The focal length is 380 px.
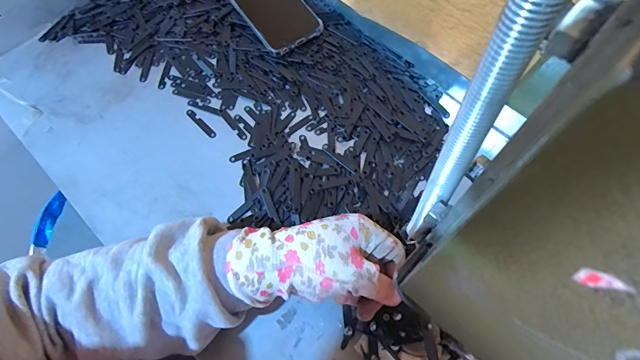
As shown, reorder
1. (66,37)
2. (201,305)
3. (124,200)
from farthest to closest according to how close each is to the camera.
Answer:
1. (66,37)
2. (124,200)
3. (201,305)

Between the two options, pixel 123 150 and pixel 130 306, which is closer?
pixel 130 306

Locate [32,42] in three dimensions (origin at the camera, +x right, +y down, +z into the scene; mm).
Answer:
(-379, -182, 507)

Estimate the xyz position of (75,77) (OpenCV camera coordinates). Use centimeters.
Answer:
(-30.8, -12.9, 48.4)

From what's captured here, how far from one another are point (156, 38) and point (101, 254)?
12.55 inches

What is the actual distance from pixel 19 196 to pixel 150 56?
1233 mm

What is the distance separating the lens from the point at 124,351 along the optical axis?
287 mm

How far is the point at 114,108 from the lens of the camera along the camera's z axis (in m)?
0.464

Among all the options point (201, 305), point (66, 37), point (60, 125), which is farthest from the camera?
point (66, 37)

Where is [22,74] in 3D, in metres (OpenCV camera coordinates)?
(-0.379, -0.135, 0.489)

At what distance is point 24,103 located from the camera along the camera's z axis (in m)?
0.468

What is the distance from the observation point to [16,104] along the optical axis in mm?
467

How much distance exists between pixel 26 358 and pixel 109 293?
0.064 m

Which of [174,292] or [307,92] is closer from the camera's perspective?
[174,292]

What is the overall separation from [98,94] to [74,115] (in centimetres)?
3.8

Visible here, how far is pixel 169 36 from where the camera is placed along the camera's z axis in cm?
51.2

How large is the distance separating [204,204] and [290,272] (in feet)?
0.525

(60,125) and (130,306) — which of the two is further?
(60,125)

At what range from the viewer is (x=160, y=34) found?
1.678 ft

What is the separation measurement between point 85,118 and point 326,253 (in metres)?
0.355

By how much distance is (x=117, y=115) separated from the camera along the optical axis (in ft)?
1.507

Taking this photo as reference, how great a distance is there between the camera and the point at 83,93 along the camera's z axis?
18.61 inches

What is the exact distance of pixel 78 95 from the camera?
1.549 ft
